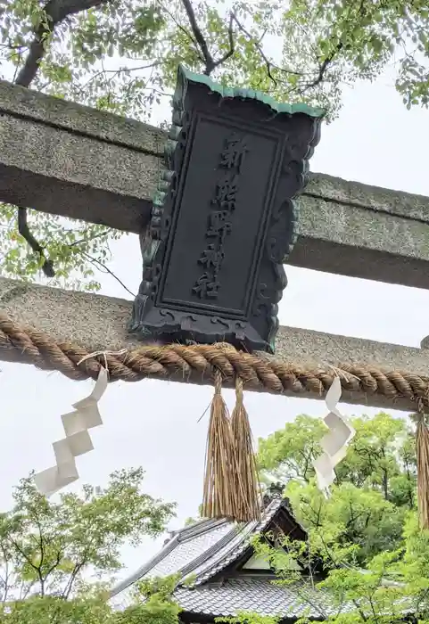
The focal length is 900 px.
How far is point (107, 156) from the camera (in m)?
3.65
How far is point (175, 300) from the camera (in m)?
3.58
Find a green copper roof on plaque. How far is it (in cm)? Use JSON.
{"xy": [241, 94], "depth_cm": 358.7}
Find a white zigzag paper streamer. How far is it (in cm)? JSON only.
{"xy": [73, 440], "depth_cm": 319.0}
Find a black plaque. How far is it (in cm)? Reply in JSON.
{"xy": [225, 217], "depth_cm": 366.9}
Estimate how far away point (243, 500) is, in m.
3.20
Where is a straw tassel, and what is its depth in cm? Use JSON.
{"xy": [219, 462], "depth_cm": 322.4}
